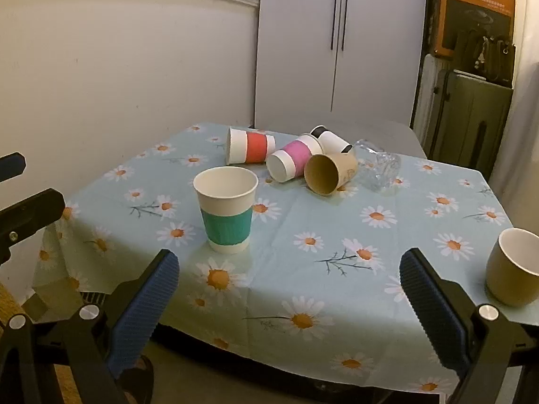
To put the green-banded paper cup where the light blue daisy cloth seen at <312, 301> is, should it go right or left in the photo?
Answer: right
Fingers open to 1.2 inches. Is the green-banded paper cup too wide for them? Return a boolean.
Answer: true
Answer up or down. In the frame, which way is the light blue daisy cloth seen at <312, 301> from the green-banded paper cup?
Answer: down
